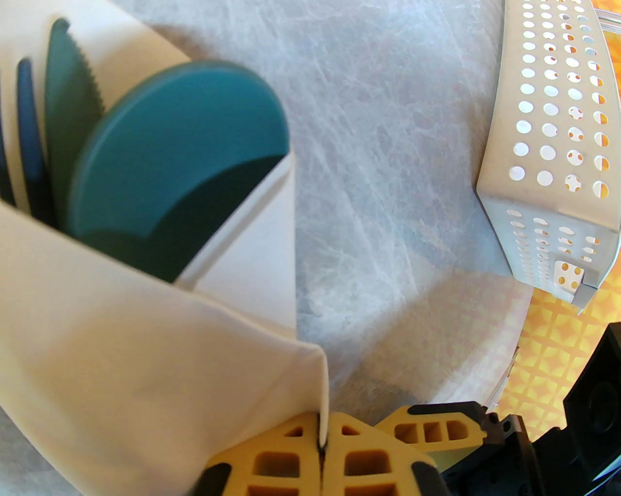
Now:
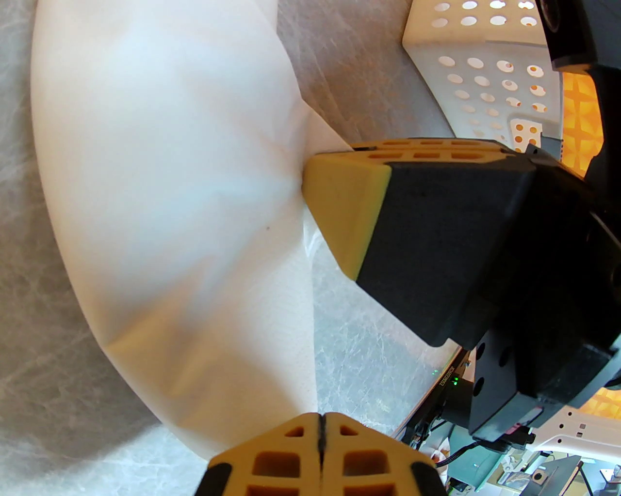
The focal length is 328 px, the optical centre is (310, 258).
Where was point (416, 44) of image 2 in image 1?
[490, 195]
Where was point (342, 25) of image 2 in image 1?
[432, 199]
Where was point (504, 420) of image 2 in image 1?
out of view
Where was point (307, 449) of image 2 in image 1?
on the gripper
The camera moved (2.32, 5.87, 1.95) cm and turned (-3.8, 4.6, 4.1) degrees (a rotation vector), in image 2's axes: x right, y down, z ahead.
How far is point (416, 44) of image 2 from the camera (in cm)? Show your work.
Same point in image 1: (490, 195)
Lens distortion: too large to triangulate
Estimated depth ≈ 12.6 cm
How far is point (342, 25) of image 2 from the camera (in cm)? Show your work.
Same point in image 1: (432, 199)
Lens distortion: too large to triangulate
Estimated depth ≈ 10.3 cm
